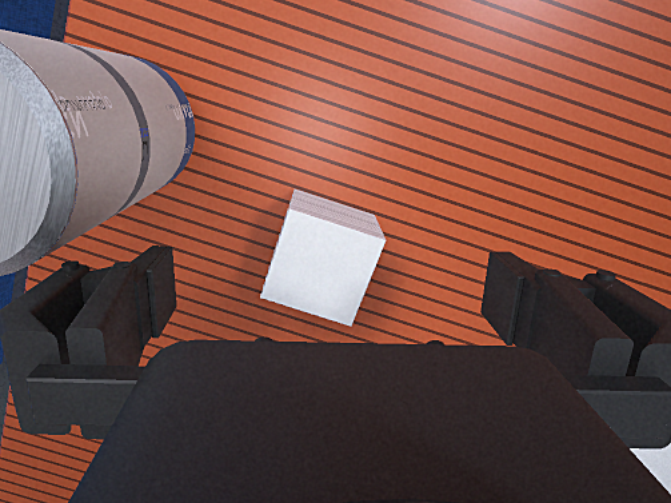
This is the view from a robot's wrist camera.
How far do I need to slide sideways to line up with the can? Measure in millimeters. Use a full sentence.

Taken left-right from the claw, the can is located 80 millimetres left.

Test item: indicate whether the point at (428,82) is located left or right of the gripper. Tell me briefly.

Measured against the claw, the point at (428,82) lies right.

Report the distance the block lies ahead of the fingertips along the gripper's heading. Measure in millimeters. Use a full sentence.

Measured along the approach axis, the fingertips are short of the block by 38 millimetres.

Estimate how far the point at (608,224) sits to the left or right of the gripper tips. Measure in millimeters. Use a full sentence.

The left/right gap between the gripper fingers and the point at (608,224) measures 146 millimetres right.

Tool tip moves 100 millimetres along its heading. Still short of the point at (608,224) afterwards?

no

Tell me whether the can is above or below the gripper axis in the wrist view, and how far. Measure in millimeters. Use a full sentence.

On the wrist cam picture, the can is away from where the fingers aim, vertically, by 51 millimetres up.

